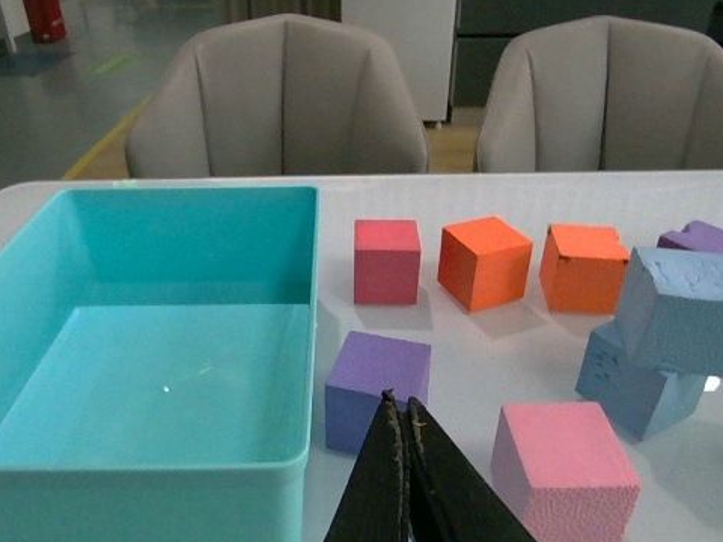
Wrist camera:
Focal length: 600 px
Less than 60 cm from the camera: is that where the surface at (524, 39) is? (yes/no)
no
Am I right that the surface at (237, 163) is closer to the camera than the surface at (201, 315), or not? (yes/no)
no
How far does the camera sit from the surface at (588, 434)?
34.4 cm
